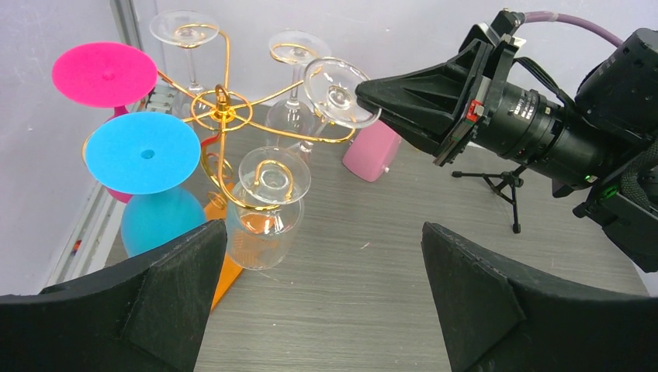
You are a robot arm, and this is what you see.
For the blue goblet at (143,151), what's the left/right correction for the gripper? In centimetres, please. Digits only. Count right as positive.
-13.1
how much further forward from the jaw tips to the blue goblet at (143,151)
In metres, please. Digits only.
0.093
